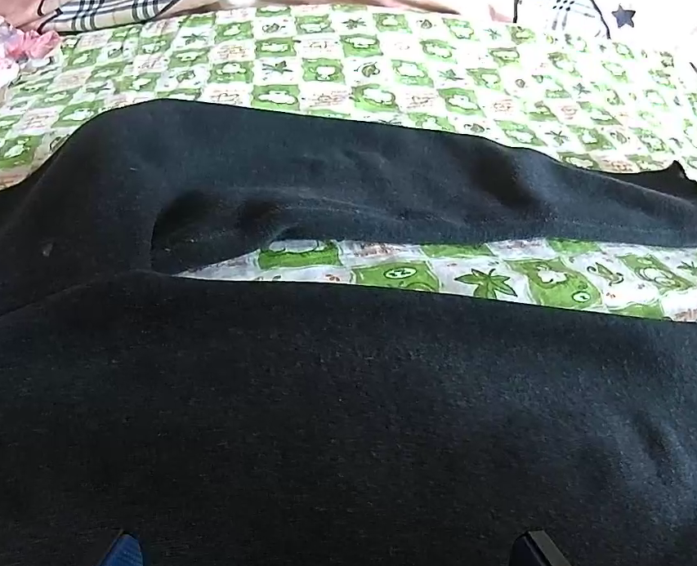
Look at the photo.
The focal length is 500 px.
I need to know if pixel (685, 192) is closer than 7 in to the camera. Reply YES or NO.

NO

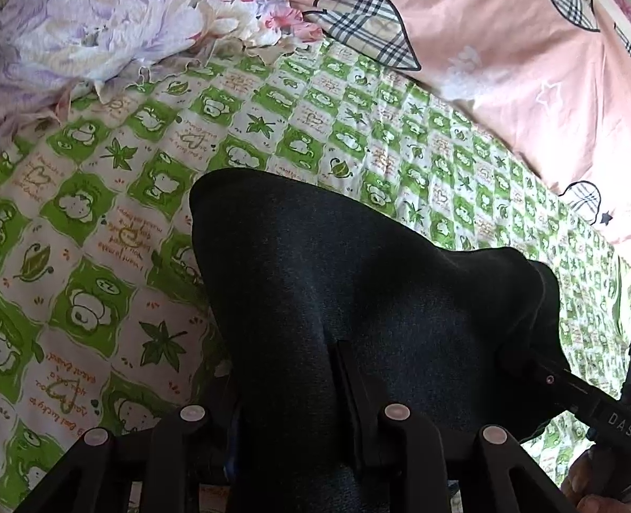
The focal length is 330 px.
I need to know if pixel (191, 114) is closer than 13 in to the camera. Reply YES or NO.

YES

